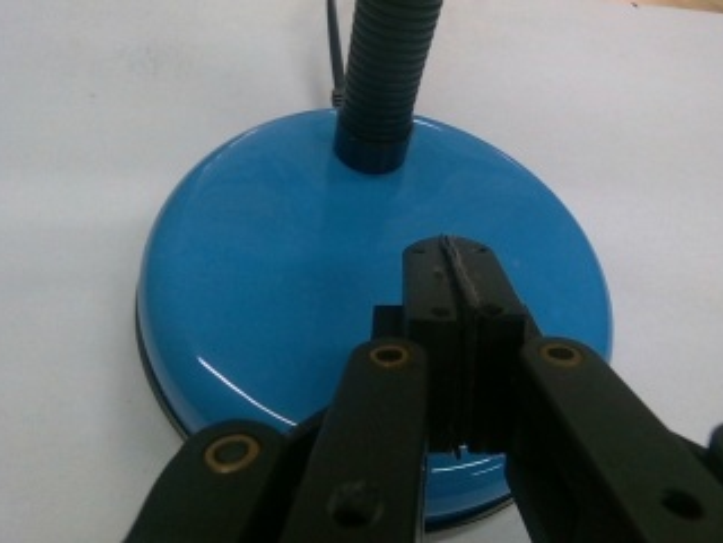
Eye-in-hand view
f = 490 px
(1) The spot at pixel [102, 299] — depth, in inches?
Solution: about 5.9 inches
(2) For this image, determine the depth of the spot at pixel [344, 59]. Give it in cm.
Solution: about 23.6 centimetres
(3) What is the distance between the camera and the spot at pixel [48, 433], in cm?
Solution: about 12.7 centimetres
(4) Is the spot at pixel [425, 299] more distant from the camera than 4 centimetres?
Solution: yes
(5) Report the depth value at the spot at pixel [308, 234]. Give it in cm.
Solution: about 14.0 centimetres
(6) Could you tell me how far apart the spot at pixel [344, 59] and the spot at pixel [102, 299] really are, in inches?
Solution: about 6.1 inches
